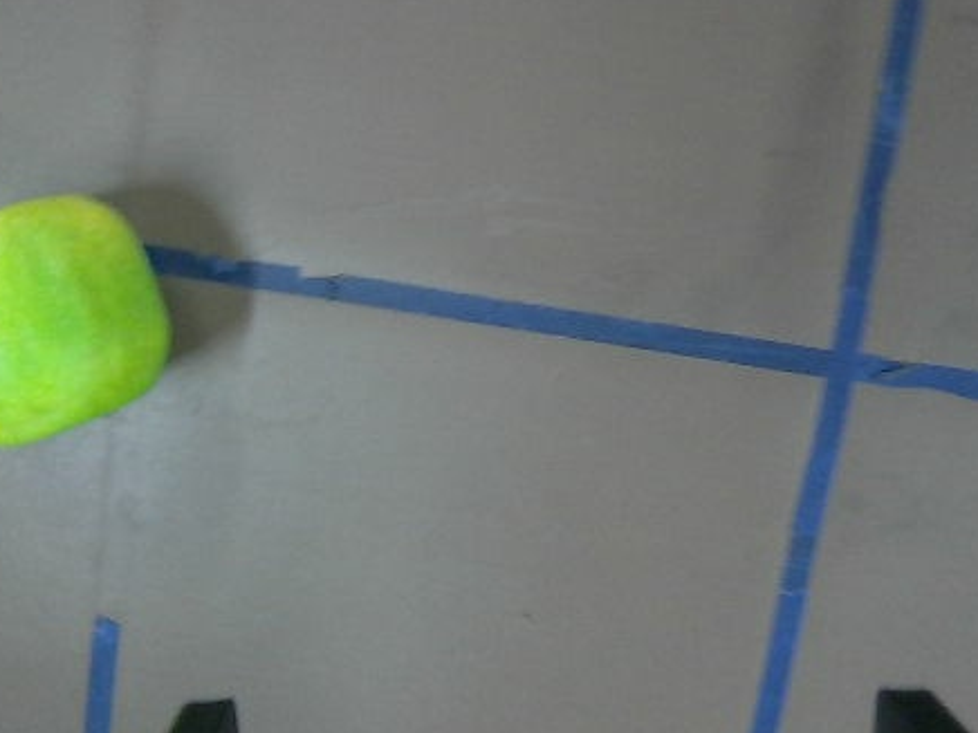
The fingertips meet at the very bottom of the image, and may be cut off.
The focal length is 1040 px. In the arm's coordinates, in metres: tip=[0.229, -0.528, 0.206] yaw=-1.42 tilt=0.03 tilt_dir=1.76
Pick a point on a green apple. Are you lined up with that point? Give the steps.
Green apple: at (23, 321)
Going straight down, the gripper lands at: (528, 450)
Error right in the image ≈ -0.147 m
Error up in the image ≈ 0.055 m
Image right, in the arm's axes = (cos(yaw), sin(yaw)) = (cos(-1.42), sin(-1.42)) = (0.150, -0.989)
Image up, in the arm's axes = (-sin(yaw), cos(yaw)) = (0.989, 0.150)
Move = error right × image right + error up × image up = -0.147 × (0.150, -0.989) + 0.055 × (0.989, 0.150) = (0.032, 0.154) m
Goal = tip + move = (0.229, -0.528) + (0.032, 0.154) = (0.261, -0.374) m
Distance to move = √(0.032² + 0.154²) = 0.157 m
Lined up (within 0.02 m)? 0.157 ≥ 0.02, so no
